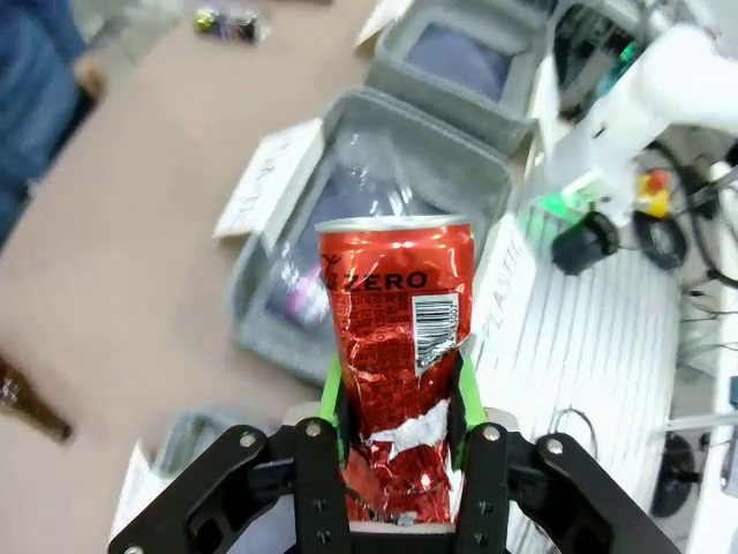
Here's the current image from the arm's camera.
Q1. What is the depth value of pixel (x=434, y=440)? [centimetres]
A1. 13.6 centimetres

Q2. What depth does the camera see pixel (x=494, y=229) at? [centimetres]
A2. 42.8 centimetres

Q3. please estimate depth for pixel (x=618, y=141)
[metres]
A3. 0.568 metres

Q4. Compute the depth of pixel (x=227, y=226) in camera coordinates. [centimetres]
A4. 39.8 centimetres

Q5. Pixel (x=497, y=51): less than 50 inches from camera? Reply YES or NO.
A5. YES

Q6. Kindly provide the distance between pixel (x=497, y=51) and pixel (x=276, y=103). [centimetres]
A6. 39.1 centimetres

